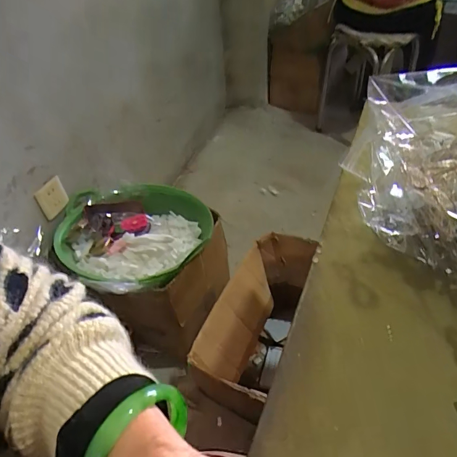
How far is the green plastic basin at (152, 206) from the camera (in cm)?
101.2
